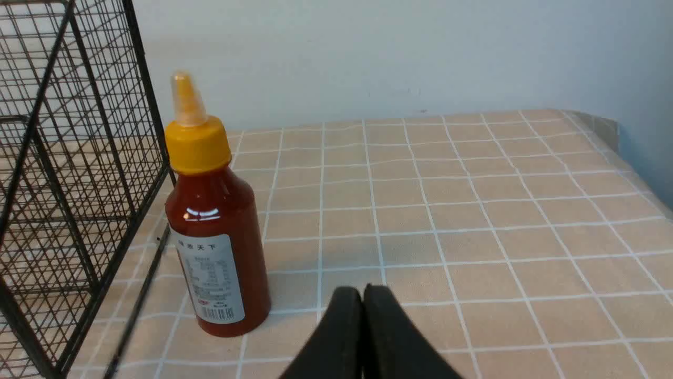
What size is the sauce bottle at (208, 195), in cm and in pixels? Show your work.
Actual size ≈ 16.2 cm
Edges: (190, 77), (230, 335)
Apparent size = √((230 − 190)² + (335 − 77)²) = 261 px
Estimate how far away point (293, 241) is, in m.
0.389
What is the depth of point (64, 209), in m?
0.262
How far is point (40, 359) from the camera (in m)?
0.222
